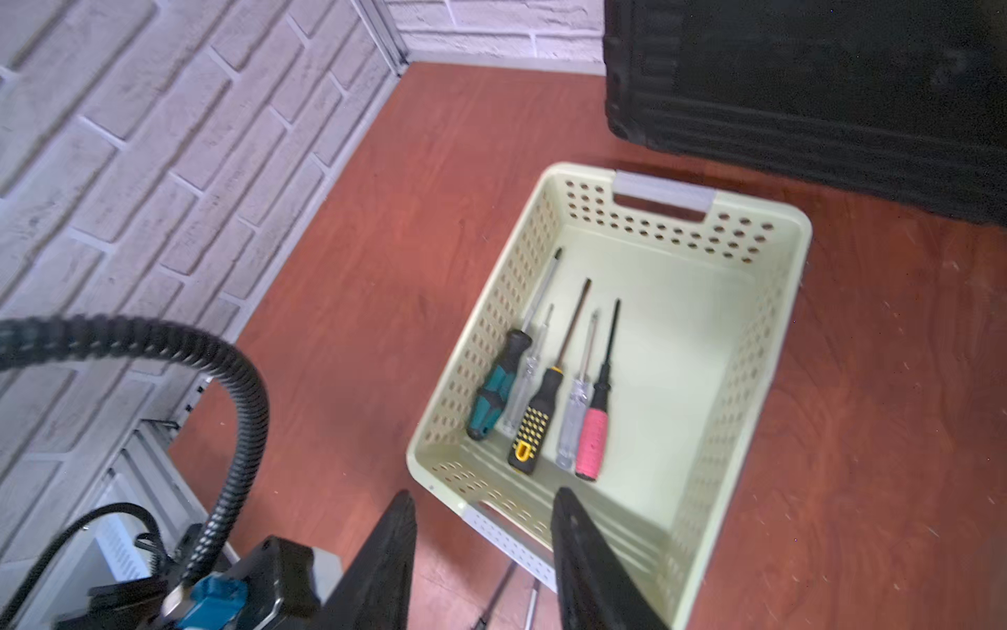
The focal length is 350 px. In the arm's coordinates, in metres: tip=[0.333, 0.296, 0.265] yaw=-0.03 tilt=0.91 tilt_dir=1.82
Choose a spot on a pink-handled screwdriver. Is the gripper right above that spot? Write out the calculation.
Pink-handled screwdriver: at (596, 418)
Where the gripper would land: (586, 486)
Gap right in the image ≈ 0.015 m
Gap up in the image ≈ 0.051 m
Image right, in the arm's axes = (cos(yaw), sin(yaw)) = (cos(-0.03), sin(-0.03)) = (1.000, -0.030)
Image up, in the arm's axes = (-sin(yaw), cos(yaw)) = (0.030, 1.000)
Move = gap right × image right + gap up × image up = 0.015 × (1.000, -0.030) + 0.051 × (0.030, 1.000) = (0.017, 0.051) m
Target = tip + move = (0.333, 0.296) + (0.017, 0.051) = (0.350, 0.347) m
Length of the move = √(0.017² + 0.051²) = 0.054 m
Lined up (within 0.02 m)? 0.054 ≥ 0.02, so no
